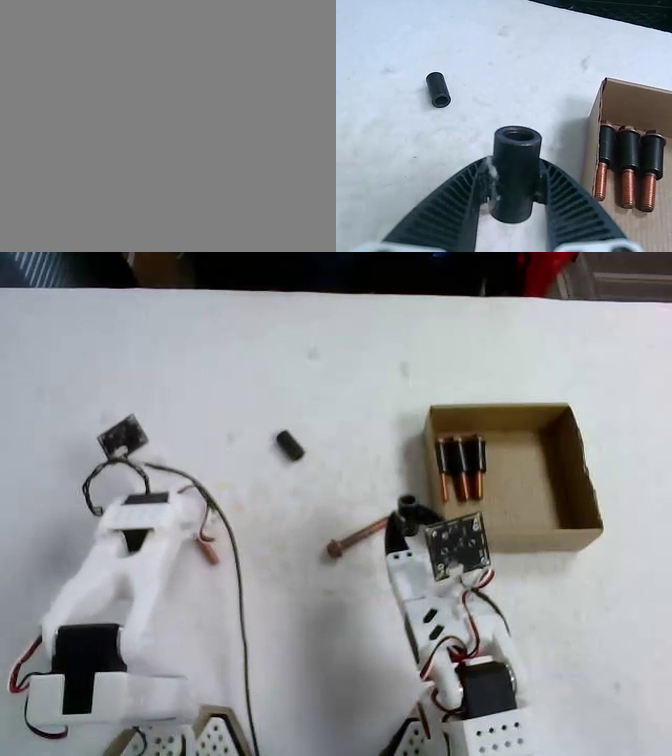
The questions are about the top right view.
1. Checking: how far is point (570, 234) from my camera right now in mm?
86 millimeters
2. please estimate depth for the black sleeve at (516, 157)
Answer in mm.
119 millimeters
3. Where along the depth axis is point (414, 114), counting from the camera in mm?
277 millimeters
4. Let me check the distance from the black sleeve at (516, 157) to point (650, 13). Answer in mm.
587 millimeters
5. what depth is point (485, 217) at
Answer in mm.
218 millimeters
